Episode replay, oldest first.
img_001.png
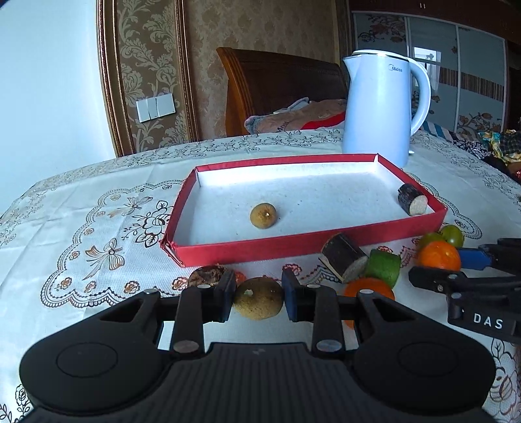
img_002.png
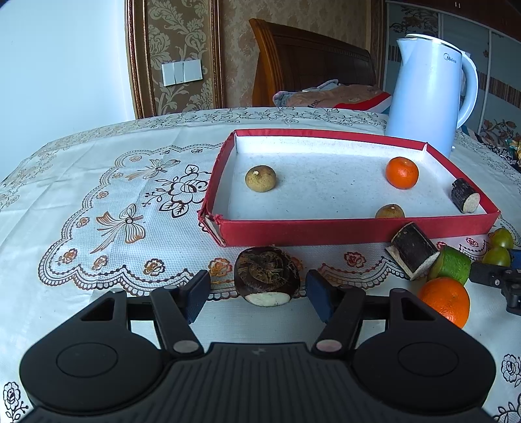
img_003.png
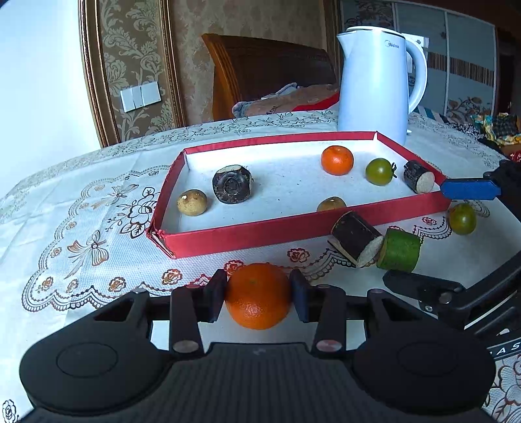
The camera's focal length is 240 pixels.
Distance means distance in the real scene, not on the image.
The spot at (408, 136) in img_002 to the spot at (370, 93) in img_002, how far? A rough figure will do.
1405 millimetres

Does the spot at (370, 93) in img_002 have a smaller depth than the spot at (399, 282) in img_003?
No

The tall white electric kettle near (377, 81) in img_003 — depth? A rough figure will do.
350 millimetres

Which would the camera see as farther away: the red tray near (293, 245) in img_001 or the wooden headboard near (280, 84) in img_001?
The wooden headboard

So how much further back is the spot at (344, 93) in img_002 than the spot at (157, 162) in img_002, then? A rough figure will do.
938 millimetres

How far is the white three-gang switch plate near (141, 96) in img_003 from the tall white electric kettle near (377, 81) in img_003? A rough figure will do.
837 millimetres

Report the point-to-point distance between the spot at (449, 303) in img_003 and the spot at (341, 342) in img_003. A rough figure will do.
81 millimetres

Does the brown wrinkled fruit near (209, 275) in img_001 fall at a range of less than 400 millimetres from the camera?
Yes

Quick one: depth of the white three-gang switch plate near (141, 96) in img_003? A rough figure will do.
793 millimetres

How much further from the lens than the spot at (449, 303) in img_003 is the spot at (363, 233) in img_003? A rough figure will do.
79 millimetres

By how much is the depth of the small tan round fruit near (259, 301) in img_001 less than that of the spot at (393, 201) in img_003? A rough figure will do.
67 millimetres

